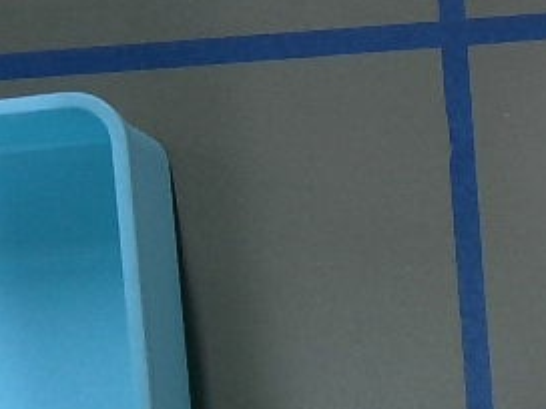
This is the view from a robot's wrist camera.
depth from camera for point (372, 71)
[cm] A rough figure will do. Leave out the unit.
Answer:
35
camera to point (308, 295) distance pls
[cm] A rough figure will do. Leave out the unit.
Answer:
36
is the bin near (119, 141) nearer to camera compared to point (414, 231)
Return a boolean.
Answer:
true
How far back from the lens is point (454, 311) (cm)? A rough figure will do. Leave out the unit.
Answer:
36
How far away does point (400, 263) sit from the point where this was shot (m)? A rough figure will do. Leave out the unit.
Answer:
0.36
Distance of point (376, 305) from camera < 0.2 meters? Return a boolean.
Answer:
false
